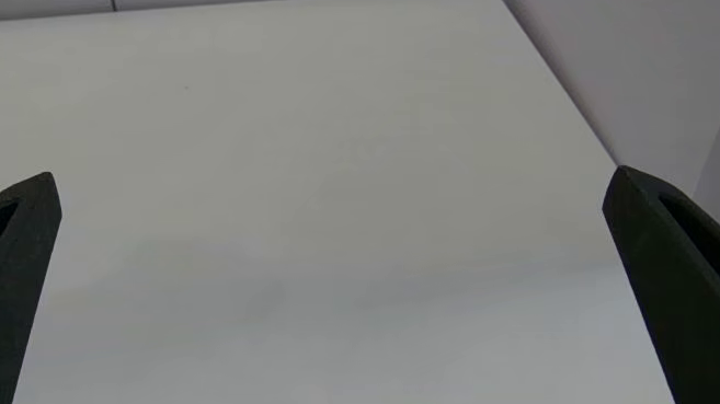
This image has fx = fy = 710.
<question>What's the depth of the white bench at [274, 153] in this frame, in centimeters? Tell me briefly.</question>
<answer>The range from the camera to the white bench at [274, 153] is 48.3 cm.</answer>
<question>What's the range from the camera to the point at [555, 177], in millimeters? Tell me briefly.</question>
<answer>The z-distance from the camera to the point at [555, 177] is 460 mm.</answer>
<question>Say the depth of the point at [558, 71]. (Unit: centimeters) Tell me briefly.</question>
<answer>The point at [558, 71] has a depth from the camera of 59.3 cm.</answer>
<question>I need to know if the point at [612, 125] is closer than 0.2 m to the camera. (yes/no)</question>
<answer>No.</answer>
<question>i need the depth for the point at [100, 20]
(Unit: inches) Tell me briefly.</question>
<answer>The point at [100, 20] has a depth from the camera of 26.5 in.</answer>
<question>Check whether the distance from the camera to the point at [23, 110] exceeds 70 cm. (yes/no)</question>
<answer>No.</answer>
